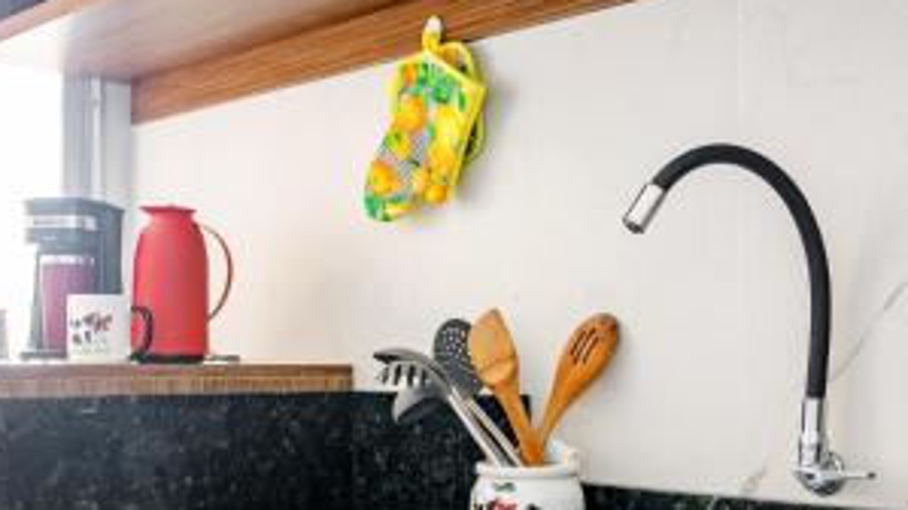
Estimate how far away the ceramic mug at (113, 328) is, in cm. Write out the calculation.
Edges: (66, 328), (149, 328)
Actual size parallel to the image plane ~ 11.9 cm
Apparent size = 149 - 66 = 83 px
Focal length ~ 1200 px
Distance = focal length * actual size / apparent size = 1200 * 11.9 / 83 = 172.0 cm
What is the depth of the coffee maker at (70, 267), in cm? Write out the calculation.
Edges: (63, 196), (63, 356)
Actual size parallel to the image plane ~ 25.0 cm
Apparent size = 356 - 196 = 160 px
Distance = focal length * actual size / apparent size = 1200 * 25.0 / 160 = 187.5 cm
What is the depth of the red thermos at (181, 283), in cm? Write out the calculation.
Edges: (186, 206), (175, 362)
Actual size parallel to the image plane ~ 23.9 cm
Apparent size = sqrt((186 - 175)**2 + (362 - 206)**2) = 156 px
Distance = focal length * actual size / apparent size = 1200 * 23.9 / 156 = 183.8 cm
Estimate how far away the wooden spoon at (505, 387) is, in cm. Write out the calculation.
Edges: (482, 313), (533, 466)
Actual size parallel to the image plane ~ 20.4 cm
Apparent size = sqrt((533 - 482)**2 + (466 - 313)**2) = 161 px
Distance = focal length * actual size / apparent size = 1200 * 20.4 / 161 = 152.0 cm
